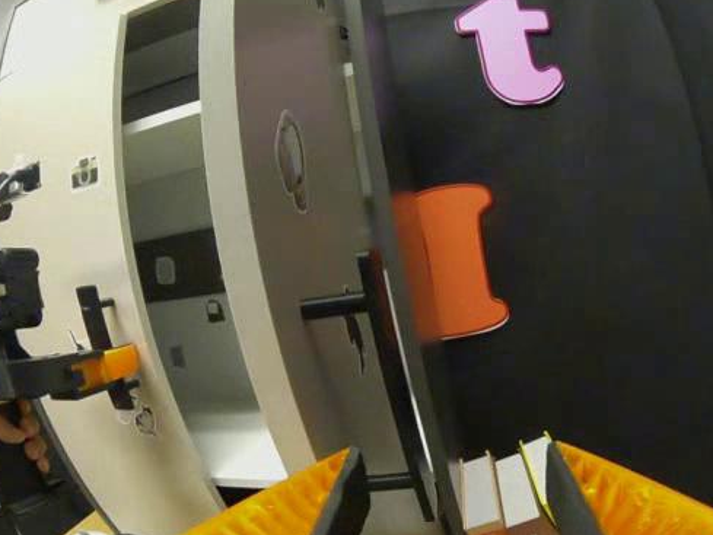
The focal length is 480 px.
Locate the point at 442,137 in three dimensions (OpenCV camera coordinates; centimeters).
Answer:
(14.1, -24.9, 75.1)

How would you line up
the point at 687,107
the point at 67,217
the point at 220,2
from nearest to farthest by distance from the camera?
the point at 220,2
the point at 67,217
the point at 687,107

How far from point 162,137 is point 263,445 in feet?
1.475

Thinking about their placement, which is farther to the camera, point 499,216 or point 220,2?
point 499,216

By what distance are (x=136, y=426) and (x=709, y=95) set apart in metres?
1.126

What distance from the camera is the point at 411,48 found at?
2.459ft

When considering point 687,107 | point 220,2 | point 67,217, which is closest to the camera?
point 220,2

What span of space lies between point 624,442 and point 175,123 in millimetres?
940

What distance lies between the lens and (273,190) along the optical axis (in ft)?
0.563

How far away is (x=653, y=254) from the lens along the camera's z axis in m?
0.706

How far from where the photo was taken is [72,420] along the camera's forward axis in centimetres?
50.6

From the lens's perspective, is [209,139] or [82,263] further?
[82,263]

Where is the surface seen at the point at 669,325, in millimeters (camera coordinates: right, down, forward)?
(563, 134, 707)

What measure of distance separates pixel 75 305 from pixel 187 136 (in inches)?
9.94

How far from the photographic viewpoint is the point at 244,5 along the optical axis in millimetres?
151

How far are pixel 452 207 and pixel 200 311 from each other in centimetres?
46.3

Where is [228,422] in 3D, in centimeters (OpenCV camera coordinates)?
(-20.5, 26.8, 66.5)

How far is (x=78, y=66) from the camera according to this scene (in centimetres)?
43.4

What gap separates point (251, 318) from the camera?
15.1 cm

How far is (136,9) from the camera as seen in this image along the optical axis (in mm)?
418

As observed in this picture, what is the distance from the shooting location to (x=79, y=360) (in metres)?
0.346

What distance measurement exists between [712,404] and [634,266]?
1.272ft

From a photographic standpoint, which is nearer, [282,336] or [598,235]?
[282,336]
